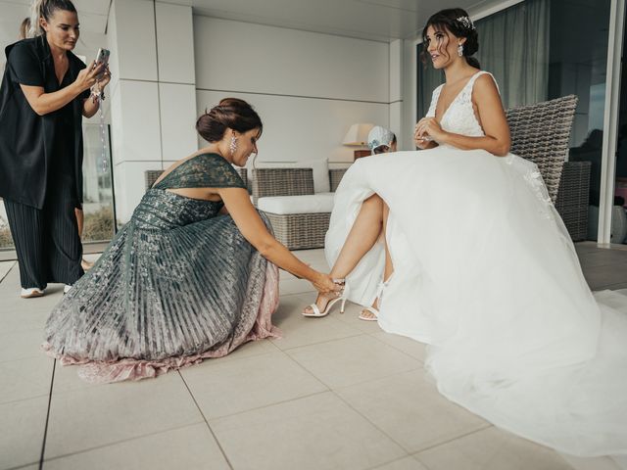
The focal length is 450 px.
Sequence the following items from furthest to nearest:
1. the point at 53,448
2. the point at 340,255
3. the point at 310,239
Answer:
the point at 310,239, the point at 340,255, the point at 53,448

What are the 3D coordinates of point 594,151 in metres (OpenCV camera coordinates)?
(2.75, -0.82, 4.41)

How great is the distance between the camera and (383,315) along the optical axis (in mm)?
1957

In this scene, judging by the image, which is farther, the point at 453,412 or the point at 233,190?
the point at 233,190

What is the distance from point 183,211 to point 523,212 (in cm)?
123

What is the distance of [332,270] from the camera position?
2158mm

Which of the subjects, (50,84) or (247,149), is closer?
(247,149)

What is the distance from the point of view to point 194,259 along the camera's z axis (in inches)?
65.2

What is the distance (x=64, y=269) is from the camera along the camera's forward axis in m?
2.61

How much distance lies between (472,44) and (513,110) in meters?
0.42

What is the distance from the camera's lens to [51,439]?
1.12m

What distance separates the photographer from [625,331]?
4.45 ft

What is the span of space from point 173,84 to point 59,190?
114 inches

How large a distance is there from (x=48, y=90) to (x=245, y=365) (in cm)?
192

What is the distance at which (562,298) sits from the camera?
1396mm

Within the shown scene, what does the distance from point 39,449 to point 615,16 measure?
524 cm

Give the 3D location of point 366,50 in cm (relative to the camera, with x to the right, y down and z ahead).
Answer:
(75, -260, 634)

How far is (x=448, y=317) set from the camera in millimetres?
1495

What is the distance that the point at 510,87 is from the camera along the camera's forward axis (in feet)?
16.6

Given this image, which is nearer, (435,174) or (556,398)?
(556,398)

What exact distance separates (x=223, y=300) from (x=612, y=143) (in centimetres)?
426

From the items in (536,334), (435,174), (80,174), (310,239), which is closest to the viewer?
(536,334)

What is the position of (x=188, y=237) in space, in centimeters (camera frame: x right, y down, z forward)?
(-47, 1, 169)
